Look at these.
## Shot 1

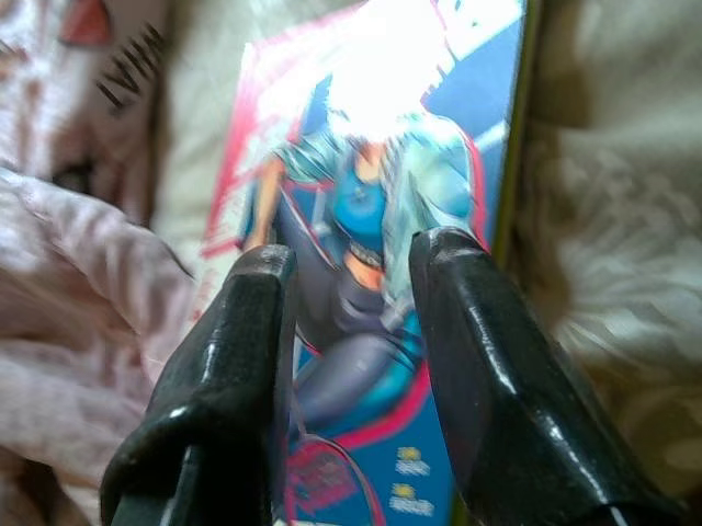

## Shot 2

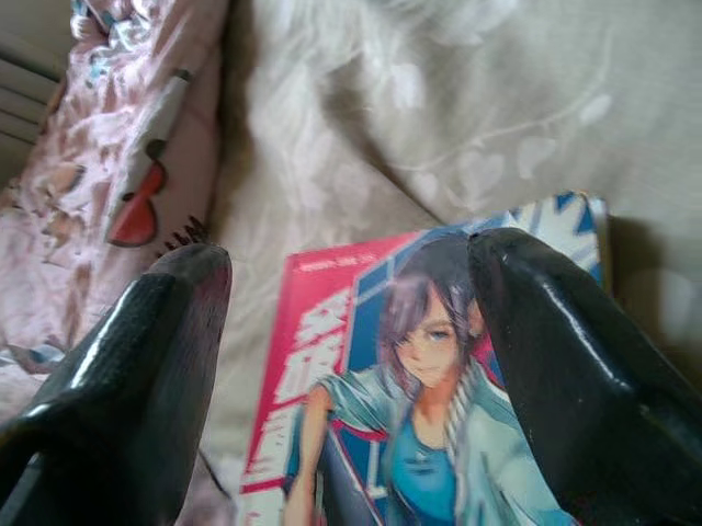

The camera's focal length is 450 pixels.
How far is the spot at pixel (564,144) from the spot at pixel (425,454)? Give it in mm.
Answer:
108
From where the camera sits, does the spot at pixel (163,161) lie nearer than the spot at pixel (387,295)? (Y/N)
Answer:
N.
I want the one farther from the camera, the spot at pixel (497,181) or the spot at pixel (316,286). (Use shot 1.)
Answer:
spot at pixel (316,286)
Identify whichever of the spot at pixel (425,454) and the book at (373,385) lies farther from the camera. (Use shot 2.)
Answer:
book at (373,385)
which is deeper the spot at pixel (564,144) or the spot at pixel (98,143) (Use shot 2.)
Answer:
spot at pixel (98,143)
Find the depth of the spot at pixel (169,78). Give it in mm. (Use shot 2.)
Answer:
342
